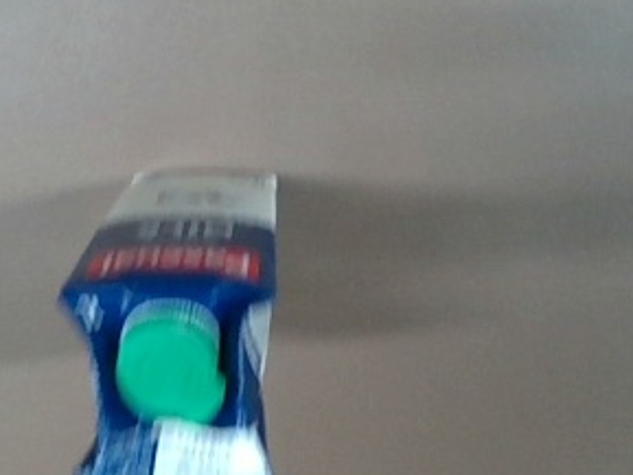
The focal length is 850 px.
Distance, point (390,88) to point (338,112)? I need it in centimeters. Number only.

2.9

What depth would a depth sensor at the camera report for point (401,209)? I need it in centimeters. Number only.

45.4

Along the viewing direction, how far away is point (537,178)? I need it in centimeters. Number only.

45.6

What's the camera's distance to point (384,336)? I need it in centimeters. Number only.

47.1

